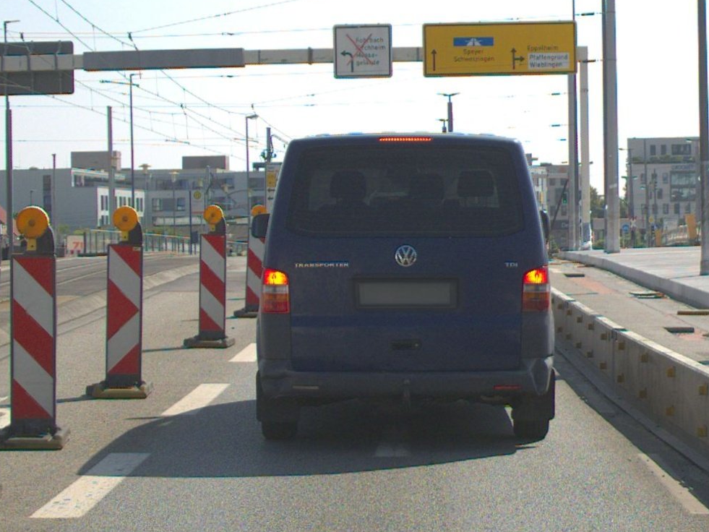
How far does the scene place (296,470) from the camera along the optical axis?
14.3 meters

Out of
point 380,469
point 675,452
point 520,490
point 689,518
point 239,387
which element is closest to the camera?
point 689,518

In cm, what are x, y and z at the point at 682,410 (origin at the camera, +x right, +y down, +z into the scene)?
(210, 92, 1580)

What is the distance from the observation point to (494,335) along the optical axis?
585 inches

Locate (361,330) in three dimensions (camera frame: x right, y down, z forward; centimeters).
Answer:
(4, 39, 1482)

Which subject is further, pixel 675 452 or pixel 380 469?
pixel 675 452

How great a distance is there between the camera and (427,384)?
14777mm

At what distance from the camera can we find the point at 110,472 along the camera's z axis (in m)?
14.2

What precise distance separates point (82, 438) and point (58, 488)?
229 centimetres

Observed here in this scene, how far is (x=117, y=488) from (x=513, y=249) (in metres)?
2.96

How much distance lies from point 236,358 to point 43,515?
12055mm

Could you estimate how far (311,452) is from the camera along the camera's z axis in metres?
15.3

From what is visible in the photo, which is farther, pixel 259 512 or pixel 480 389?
pixel 480 389

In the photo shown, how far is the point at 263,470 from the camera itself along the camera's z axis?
47.0 ft

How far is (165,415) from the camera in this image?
18060mm

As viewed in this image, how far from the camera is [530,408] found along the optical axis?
605 inches

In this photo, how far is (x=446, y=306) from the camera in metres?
15.0

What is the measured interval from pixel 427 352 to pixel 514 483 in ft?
4.93

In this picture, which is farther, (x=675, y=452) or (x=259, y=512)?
(x=675, y=452)

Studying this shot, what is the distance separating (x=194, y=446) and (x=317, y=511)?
3440 mm

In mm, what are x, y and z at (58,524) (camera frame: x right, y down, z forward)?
(-1413, 1227, 11936)

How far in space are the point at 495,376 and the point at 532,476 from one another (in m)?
1.10

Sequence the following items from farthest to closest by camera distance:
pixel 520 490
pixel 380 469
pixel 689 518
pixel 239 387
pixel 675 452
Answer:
pixel 239 387
pixel 675 452
pixel 380 469
pixel 520 490
pixel 689 518
